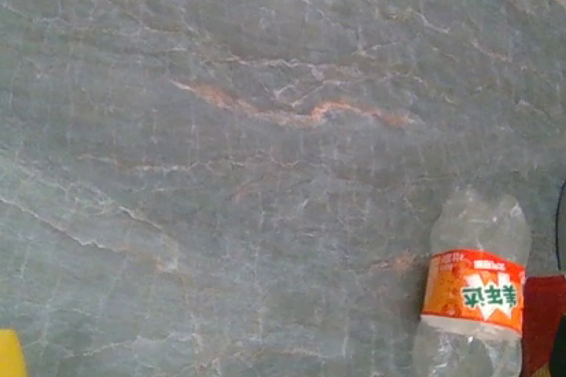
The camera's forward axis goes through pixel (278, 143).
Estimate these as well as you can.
### Output the position of the orange-topped bottle minus the position of the fingertips, along camera axes x right, y down, z forward, in cm.
(10.6, 8.2, 21.1)

